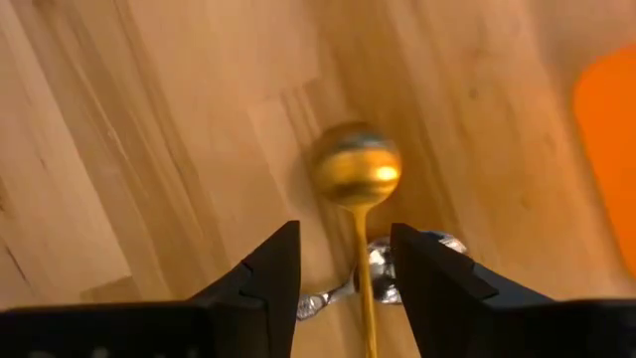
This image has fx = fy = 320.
Input: From the wrist cam's point of view, where is the gold spoon located at 355,171 relative to the gripper's aim, horizontally and vertically? Tell me briefly.
Output: Correction is 0.4 cm right and 0.9 cm up.
Input: On which side, left or right, of the fingers is the silver spoon bowl located at 383,268? Tell me briefly.
Output: For the silver spoon bowl located at 383,268, it's right.
Input: From the fingertips, how far forward (along the gripper axis) is the gold spoon located at 355,171? Tell me briefly.
Output: Still 3.9 cm.
Input: Forward distance along the gripper's axis, fingertips to the silver spoon bowl located at 383,268? Tell me briefly.
Output: 3.4 cm forward.
